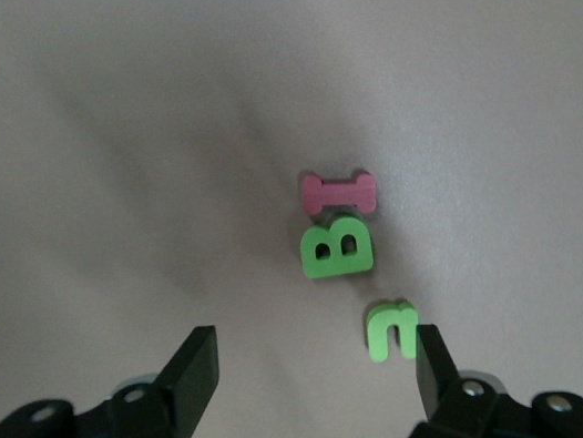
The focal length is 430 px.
**Does the green letter located at (x=338, y=250) measure less than 7 cm from side to side? Write 1 for yes and 0 for no.**
1

**What depth would a depth sensor at the camera report for the green letter located at (x=338, y=250)? Give it in cm. Reply in plain English.**
Depth: 18.7 cm.

